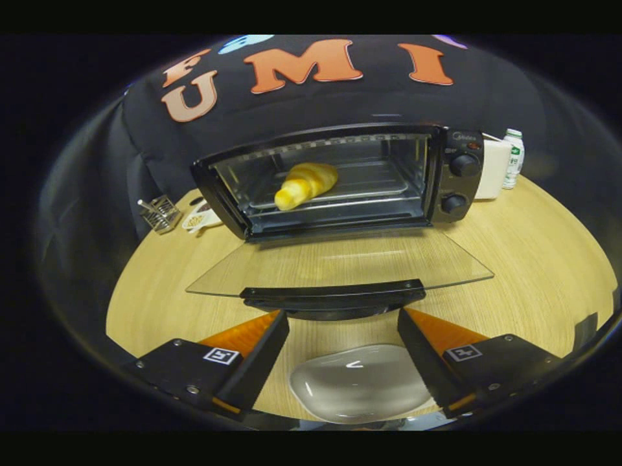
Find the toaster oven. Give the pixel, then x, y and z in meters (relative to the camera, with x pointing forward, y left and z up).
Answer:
(337, 177), at (0.360, -0.044, 0.112)

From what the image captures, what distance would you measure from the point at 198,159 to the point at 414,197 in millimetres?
319

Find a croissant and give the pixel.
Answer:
(306,184)

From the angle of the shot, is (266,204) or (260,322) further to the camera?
(266,204)

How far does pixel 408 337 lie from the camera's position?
0.115 metres

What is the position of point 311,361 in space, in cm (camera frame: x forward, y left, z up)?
(18.9, 0.5, -15.8)

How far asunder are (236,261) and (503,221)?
522 mm

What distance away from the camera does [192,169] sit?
25.2 cm

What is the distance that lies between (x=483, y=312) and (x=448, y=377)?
0.670 feet

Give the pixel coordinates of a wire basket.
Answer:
[159,213]

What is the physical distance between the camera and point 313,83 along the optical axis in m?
0.571

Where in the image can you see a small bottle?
(513,158)

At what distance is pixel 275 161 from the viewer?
1.569 feet

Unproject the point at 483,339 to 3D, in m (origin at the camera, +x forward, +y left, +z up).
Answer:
(0.072, -0.091, -0.067)

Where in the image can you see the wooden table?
[538,259]

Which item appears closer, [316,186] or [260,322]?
[260,322]

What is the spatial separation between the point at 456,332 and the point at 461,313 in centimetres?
14.9

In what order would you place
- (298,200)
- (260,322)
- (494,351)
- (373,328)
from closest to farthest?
(494,351) < (260,322) < (373,328) < (298,200)

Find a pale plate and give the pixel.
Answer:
[359, 382]

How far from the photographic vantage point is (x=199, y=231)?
47.8 cm

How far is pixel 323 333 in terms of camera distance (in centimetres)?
22.2

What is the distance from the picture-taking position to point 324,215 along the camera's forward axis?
0.346 m

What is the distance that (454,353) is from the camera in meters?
0.063
